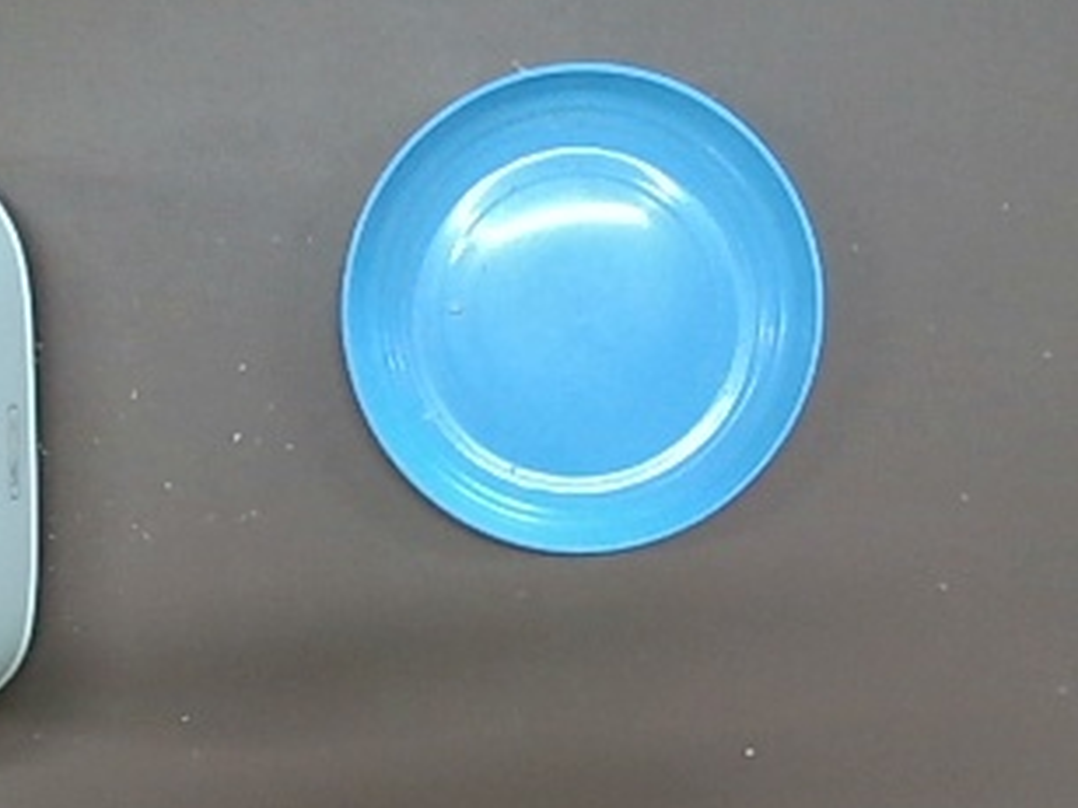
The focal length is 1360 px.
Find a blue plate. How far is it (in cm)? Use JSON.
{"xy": [586, 278], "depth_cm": 57.3}
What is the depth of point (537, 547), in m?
0.578
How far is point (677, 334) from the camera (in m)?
0.579
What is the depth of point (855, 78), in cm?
57.0
